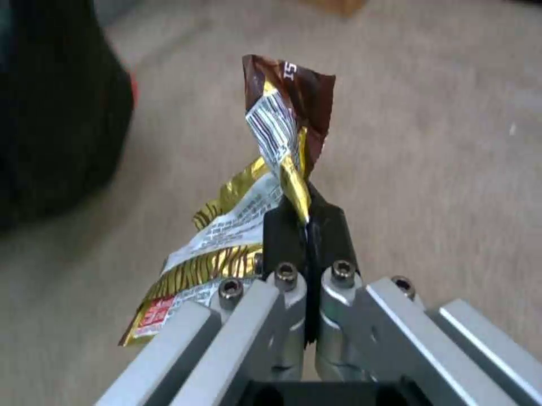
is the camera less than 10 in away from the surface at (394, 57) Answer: Nope.
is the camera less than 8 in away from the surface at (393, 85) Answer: Nope.
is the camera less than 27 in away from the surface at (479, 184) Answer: Yep.
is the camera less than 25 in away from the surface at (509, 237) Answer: Yep.
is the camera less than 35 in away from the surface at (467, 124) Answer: Yep.
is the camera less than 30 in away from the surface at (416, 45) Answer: Yep.
